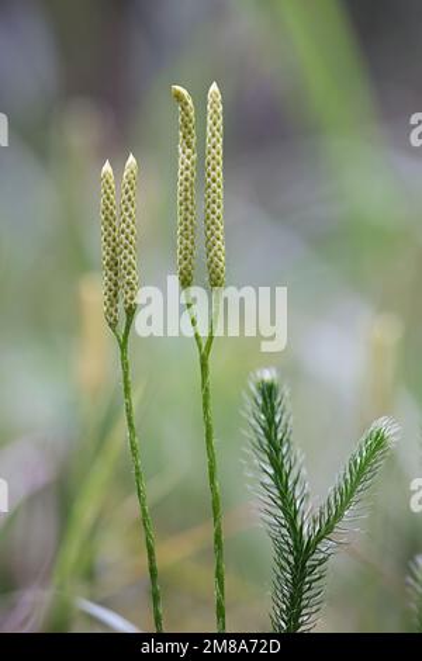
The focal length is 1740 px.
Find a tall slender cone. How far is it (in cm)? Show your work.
Location: (214, 190)
Edge pixels: (213, 83), (215, 286)
Apparent size = sqrt((215 - 213)^2 + (286 - 83)^2) = 203 px
True size ≈ 4.5 cm
Distance from the camera = focal length * true size / apparent size = 1740 * 4.5 / 203 = 38.6 cm
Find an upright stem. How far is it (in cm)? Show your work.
Location: (213, 464)
Edge pixels: (213, 296), (224, 630)
Apparent size = sqrt((224 - 213)^2 + (630 - 296)^2) = 334 px
True size ≈ 7.4 cm
Distance from the camera = focal length * true size / apparent size = 1740 * 7.4 / 334 = 38.6 cm
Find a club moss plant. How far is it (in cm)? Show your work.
Location: (214, 281)
Edge pixels: (180, 87), (218, 627)
Apparent size = sqrt((218 - 180)^2 + (627 - 87)^2) = 541 px
True size ≈ 12.0 cm
Distance from the camera = focal length * true size / apparent size = 1740 * 12.0 / 541 = 38.6 cm
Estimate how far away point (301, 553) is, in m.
0.409
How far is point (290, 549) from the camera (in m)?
0.411
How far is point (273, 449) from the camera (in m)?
0.418
